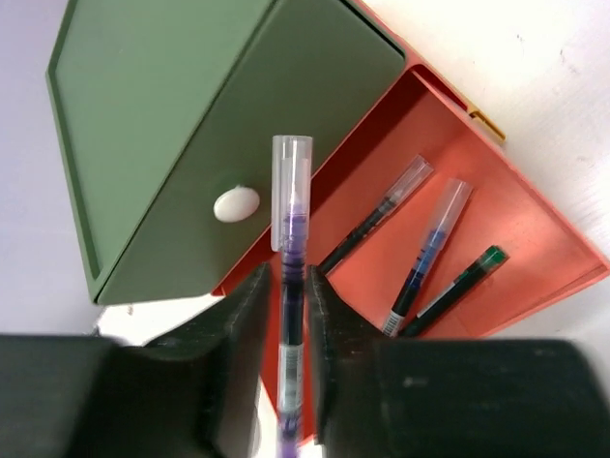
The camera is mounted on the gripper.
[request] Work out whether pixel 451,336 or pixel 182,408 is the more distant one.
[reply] pixel 451,336
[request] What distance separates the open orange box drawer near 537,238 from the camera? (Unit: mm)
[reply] 184
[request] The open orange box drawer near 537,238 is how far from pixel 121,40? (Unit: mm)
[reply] 235
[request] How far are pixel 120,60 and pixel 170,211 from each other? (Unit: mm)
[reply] 94
